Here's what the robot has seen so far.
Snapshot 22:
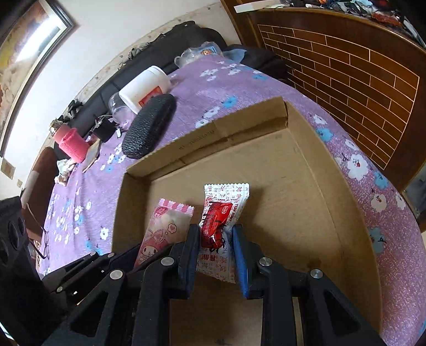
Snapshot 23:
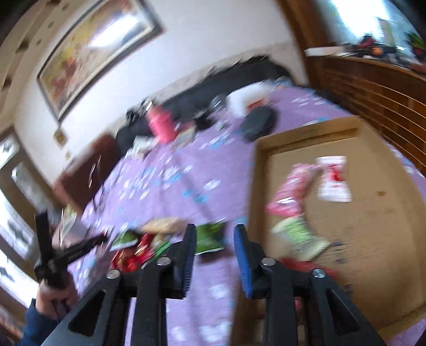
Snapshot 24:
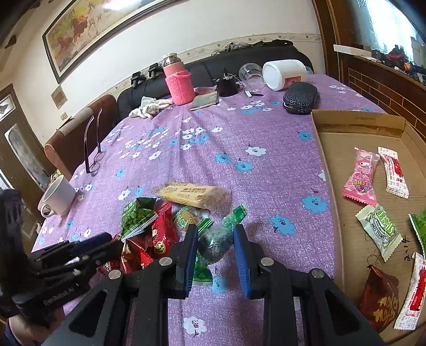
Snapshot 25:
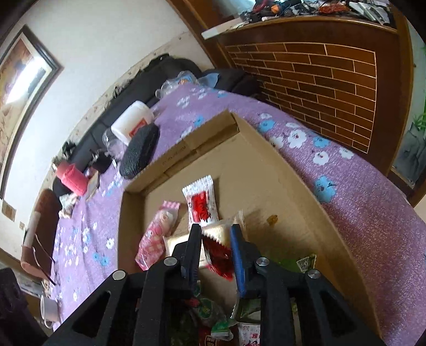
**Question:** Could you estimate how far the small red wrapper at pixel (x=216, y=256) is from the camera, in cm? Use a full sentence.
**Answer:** The camera is separated from the small red wrapper at pixel (x=216, y=256) by 11.2 cm.

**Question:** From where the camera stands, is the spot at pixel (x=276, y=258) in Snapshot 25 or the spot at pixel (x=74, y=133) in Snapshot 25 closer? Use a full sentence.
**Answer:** Comparing how far the spot at pixel (x=276, y=258) in Snapshot 25 and the spot at pixel (x=74, y=133) in Snapshot 25 are from the camera, the nearer is the spot at pixel (x=276, y=258) in Snapshot 25.

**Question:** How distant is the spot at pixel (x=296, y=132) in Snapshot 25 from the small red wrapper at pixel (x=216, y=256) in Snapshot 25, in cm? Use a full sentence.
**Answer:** The distance of the small red wrapper at pixel (x=216, y=256) in Snapshot 25 from the spot at pixel (x=296, y=132) in Snapshot 25 is about 15.3 cm.

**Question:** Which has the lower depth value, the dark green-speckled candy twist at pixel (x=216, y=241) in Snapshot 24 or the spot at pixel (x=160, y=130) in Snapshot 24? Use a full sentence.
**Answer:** Between the dark green-speckled candy twist at pixel (x=216, y=241) in Snapshot 24 and the spot at pixel (x=160, y=130) in Snapshot 24, the one closer to the camera is the dark green-speckled candy twist at pixel (x=216, y=241) in Snapshot 24.

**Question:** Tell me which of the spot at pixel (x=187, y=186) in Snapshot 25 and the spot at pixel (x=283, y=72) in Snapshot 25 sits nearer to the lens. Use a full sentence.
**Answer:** Of the spot at pixel (x=283, y=72) in Snapshot 25 and the spot at pixel (x=187, y=186) in Snapshot 25, the one nearer the lens is the spot at pixel (x=187, y=186) in Snapshot 25.

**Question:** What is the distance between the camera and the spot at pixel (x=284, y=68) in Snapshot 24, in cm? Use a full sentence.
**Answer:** In camera coordinates, the spot at pixel (x=284, y=68) in Snapshot 24 has a depth of 34.9 cm.

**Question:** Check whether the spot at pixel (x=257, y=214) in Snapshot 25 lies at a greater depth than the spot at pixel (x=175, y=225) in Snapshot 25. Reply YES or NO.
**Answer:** NO

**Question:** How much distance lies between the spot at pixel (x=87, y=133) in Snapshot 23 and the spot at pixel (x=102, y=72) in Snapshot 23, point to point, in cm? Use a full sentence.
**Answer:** The distance from the spot at pixel (x=87, y=133) in Snapshot 23 to the spot at pixel (x=102, y=72) in Snapshot 23 is 84.7 cm.

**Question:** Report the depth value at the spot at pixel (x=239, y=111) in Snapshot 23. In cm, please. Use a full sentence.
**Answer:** The spot at pixel (x=239, y=111) in Snapshot 23 appears at a camera distance of 48.4 cm.

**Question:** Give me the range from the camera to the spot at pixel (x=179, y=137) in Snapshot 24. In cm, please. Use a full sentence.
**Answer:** The spot at pixel (x=179, y=137) in Snapshot 24 lies at roughly 33.1 cm from the camera.

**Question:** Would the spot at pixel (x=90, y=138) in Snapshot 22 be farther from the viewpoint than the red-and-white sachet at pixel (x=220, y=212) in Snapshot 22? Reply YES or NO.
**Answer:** YES

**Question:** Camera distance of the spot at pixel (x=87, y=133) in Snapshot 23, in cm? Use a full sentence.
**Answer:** The camera is separated from the spot at pixel (x=87, y=133) in Snapshot 23 by 176.8 cm.

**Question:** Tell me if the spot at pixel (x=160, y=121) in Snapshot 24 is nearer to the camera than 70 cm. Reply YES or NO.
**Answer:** YES

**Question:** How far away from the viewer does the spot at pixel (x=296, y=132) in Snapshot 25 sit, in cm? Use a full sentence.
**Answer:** The distance between the lens and the spot at pixel (x=296, y=132) in Snapshot 25 is 17.2 cm.

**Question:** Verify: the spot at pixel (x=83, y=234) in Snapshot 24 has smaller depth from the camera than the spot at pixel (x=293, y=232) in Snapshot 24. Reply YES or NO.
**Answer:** NO

